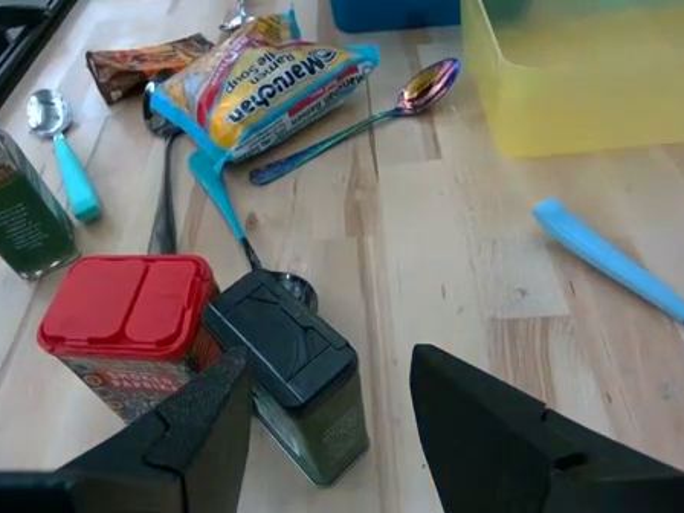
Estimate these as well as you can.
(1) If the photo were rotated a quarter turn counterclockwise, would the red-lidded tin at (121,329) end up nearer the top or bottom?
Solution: bottom
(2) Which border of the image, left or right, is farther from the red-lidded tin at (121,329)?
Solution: right
